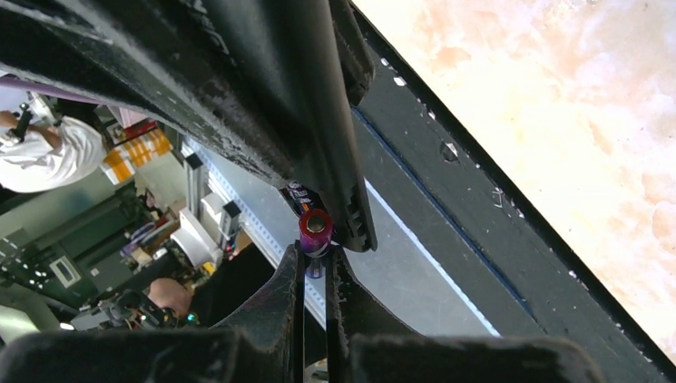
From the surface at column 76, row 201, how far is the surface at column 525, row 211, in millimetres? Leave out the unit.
5437
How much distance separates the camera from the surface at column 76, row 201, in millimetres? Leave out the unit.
4614
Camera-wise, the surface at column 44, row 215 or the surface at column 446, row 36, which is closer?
surface at column 446, row 36
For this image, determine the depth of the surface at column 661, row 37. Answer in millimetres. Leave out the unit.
173
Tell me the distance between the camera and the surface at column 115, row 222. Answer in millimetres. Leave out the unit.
4859
